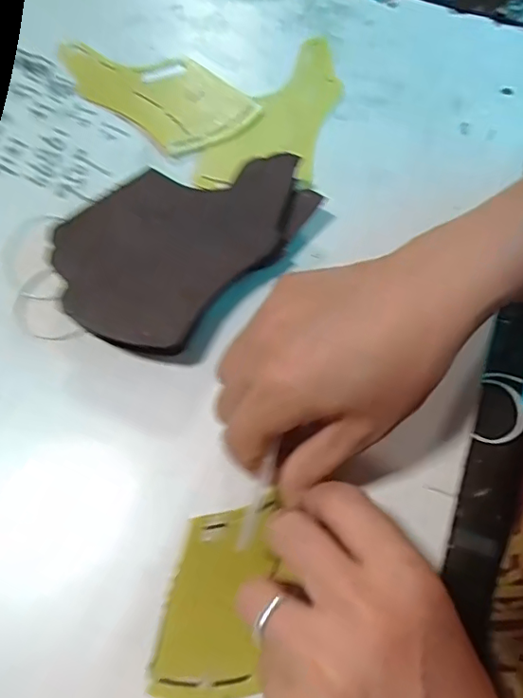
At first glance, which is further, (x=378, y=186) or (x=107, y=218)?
(x=378, y=186)

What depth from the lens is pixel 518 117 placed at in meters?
0.376

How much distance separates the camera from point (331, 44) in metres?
0.401

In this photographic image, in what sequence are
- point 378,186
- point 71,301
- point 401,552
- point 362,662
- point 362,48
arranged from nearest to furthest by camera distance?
point 362,662 < point 401,552 < point 71,301 < point 378,186 < point 362,48

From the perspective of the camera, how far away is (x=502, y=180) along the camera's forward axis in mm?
352

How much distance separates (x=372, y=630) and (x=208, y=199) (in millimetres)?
244

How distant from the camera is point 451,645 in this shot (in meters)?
0.190

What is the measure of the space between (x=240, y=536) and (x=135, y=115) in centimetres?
29.0

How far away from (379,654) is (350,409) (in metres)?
0.087

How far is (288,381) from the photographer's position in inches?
8.43

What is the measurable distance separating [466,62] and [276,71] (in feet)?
0.470

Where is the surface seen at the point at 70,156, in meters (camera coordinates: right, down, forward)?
(-0.129, -0.131, 0.358)

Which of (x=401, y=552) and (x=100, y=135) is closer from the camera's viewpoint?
(x=401, y=552)

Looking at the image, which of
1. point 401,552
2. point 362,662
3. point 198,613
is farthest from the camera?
point 198,613

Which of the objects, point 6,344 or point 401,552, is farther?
point 6,344

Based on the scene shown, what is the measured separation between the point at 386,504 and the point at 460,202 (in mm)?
203

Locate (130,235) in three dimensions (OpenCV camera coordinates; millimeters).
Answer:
(-76, -66, 308)

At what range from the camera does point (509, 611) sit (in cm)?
25.2

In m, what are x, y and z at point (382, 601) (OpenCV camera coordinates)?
(0.043, 0.090, 0.188)

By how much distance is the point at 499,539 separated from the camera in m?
0.276

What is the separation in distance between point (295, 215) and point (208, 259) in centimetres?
6.1

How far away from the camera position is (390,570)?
0.195 metres

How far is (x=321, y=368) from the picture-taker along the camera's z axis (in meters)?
0.212
